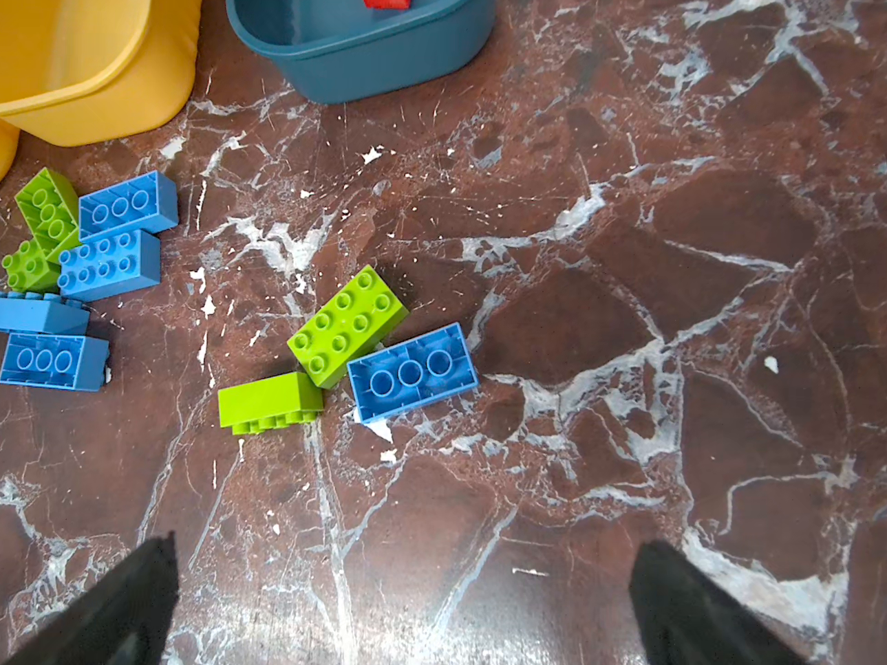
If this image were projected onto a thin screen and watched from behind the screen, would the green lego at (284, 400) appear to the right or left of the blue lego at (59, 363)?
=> Left.
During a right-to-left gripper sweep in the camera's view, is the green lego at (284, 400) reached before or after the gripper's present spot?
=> After.
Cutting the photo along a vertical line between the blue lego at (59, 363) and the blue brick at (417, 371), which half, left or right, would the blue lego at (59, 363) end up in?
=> Left.
